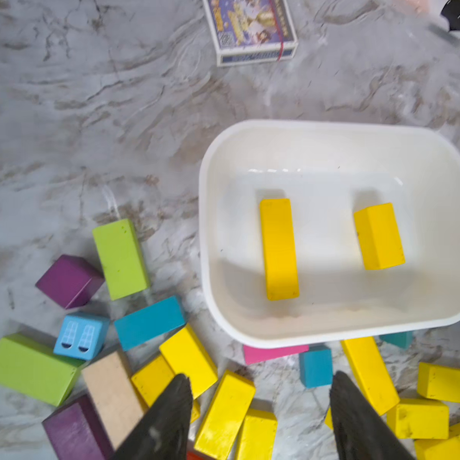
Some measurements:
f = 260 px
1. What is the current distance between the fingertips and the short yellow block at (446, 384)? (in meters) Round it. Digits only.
0.27
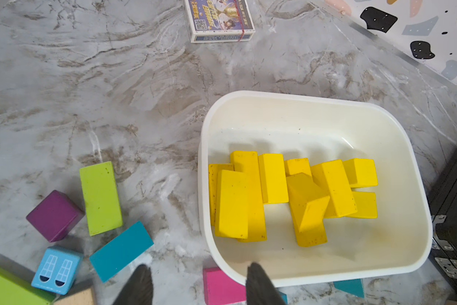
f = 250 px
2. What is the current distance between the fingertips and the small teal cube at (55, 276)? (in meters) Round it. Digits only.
0.17
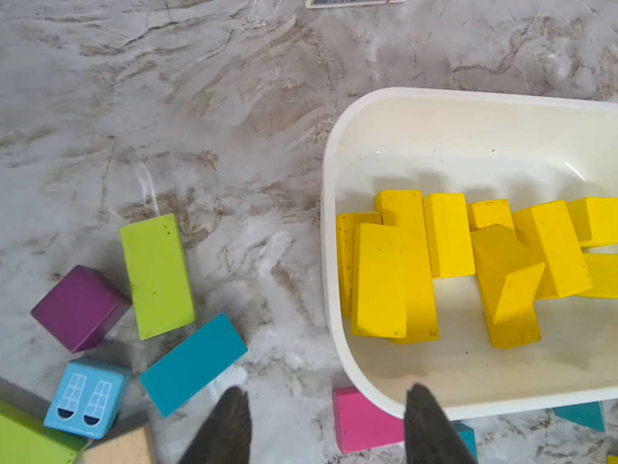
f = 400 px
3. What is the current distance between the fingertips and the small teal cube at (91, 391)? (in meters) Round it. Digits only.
0.16
